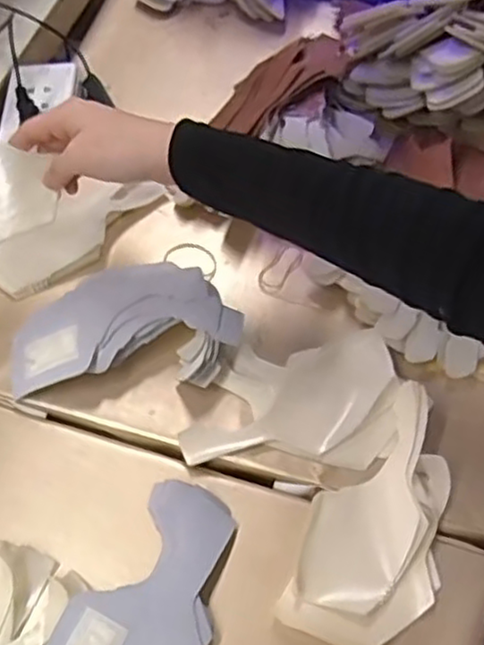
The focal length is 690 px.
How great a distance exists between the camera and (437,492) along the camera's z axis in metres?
0.505

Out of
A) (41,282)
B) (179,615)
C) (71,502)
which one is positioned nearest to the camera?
(179,615)

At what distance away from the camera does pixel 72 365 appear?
54.7 cm

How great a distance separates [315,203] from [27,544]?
327 mm

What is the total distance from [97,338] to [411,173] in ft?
1.037

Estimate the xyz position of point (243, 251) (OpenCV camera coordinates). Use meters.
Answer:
(0.000, -0.059, 0.645)

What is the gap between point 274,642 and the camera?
0.461 metres

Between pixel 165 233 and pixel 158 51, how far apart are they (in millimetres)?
249

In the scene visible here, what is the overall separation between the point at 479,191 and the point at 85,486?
1.371 feet

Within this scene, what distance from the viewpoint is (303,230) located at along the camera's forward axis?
0.508 meters

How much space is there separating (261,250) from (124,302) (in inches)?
5.56

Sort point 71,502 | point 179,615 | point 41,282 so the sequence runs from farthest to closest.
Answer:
point 41,282 → point 71,502 → point 179,615

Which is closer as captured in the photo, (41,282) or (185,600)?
(185,600)

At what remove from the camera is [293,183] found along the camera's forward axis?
49.1 centimetres

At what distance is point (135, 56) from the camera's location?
79.1 centimetres

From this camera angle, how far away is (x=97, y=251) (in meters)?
0.637

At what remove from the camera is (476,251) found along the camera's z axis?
44.8 centimetres

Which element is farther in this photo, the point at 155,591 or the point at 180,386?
the point at 180,386

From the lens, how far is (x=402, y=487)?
0.493m

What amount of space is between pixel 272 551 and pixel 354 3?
60.0cm

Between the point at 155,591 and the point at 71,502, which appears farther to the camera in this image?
the point at 71,502

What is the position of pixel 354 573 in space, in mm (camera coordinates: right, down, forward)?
(79, 180, 476)

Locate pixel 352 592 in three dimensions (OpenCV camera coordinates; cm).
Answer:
(7.7, 19.2, 47.1)
